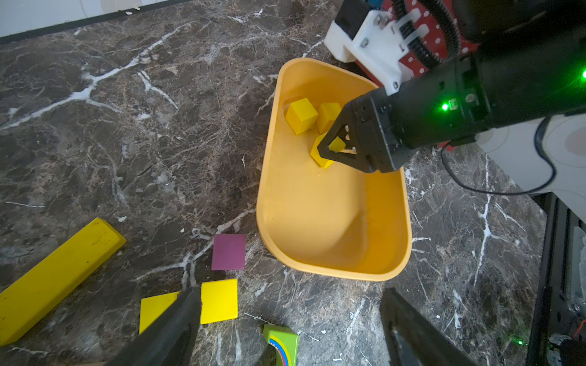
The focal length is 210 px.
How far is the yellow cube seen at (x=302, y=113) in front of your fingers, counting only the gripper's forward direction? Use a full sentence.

Along the gripper's pointing direction, the yellow cube seen at (x=302, y=113) lies ahead of the fingertips by 22.2 centimetres.

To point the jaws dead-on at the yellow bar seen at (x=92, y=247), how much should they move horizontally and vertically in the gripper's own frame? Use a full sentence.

The alignment correction needed for the yellow bar seen at (x=92, y=247) in the tool frame is 17.1 centimetres left and 3.9 centimetres down.

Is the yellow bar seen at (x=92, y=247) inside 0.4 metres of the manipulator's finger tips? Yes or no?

Yes.

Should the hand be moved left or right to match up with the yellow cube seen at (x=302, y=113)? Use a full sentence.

To bring the tool in line with the yellow cube seen at (x=302, y=113), nudge it right.

